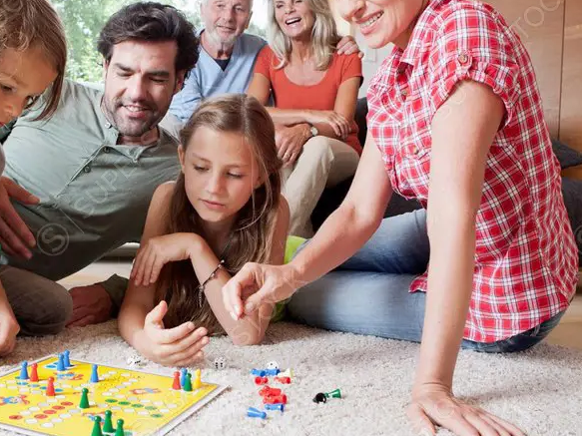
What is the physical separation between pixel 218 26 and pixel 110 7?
0.87 meters

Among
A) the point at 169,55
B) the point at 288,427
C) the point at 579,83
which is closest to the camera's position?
the point at 288,427

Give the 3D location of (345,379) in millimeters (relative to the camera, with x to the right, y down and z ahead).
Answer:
(83, 250, 1113)

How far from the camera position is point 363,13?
1045 millimetres

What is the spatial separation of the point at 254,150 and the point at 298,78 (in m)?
1.25

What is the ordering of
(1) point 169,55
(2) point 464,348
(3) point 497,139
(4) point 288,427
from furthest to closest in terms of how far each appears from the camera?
(1) point 169,55 → (2) point 464,348 → (3) point 497,139 → (4) point 288,427

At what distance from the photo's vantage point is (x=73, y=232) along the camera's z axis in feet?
5.00

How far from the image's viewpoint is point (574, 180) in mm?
2694

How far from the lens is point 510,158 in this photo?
42.8 inches

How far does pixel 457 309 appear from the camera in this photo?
3.03ft

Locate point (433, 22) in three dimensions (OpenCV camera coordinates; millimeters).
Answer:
(203, -281, 1021)

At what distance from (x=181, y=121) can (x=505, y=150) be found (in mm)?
1596

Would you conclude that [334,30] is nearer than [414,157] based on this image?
No

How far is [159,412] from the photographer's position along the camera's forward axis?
0.89 m

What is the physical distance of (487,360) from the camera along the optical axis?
1.28 meters

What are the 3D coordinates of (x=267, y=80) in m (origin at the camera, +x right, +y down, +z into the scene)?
(-0.09, -0.50, 2.52)

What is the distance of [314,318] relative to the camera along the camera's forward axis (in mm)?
1500

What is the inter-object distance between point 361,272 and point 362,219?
0.32 m

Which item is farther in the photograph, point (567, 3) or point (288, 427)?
point (567, 3)

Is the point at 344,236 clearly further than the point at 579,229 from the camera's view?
No

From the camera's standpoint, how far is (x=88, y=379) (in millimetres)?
1012

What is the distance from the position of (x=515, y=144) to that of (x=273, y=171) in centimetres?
48

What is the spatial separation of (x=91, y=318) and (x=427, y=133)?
784 millimetres
